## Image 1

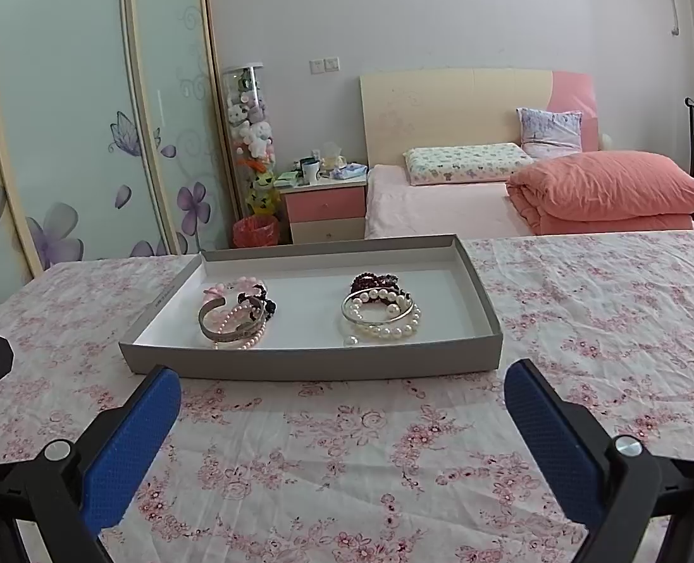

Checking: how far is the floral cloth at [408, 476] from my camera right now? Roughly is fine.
22 cm, roughly.
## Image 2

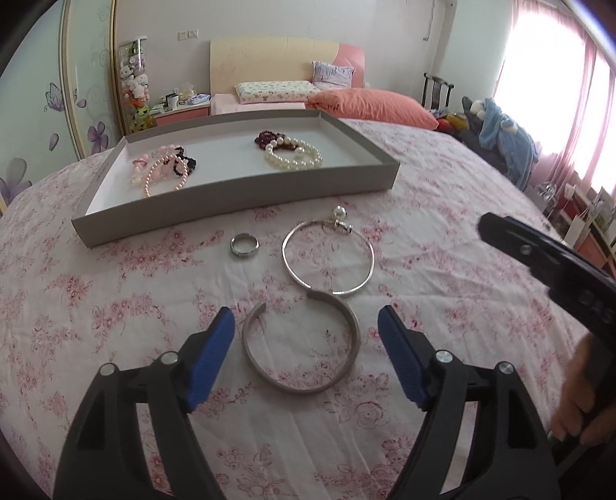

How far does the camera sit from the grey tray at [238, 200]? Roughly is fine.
That's 19 cm.
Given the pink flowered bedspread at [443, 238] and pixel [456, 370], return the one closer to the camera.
Pixel [456, 370] is closer.
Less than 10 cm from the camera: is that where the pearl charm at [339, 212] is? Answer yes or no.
No.
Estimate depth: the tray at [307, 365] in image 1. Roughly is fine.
Its depth is about 29 cm.
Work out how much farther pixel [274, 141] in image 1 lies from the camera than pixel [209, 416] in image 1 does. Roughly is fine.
Roughly 203 cm farther from the camera.
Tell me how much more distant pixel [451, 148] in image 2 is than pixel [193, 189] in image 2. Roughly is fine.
That's about 28 cm.
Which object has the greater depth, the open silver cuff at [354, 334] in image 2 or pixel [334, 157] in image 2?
The more distant is pixel [334, 157] in image 2.
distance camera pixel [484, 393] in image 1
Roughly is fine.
27 cm or so.
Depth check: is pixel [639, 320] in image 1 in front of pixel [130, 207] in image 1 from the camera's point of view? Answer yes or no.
Yes.
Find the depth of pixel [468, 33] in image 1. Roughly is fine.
Estimated at 190 cm.
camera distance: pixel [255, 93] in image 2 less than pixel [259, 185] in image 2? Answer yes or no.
No.
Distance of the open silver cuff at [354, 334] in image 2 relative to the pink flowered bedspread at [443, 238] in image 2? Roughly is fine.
Roughly 15 cm.
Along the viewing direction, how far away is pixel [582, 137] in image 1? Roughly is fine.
It's roughly 197 cm from the lens.
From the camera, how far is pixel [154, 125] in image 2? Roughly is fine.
Depth: 145 cm.
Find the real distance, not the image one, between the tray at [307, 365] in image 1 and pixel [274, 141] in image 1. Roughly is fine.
Roughly 227 cm in a straight line.
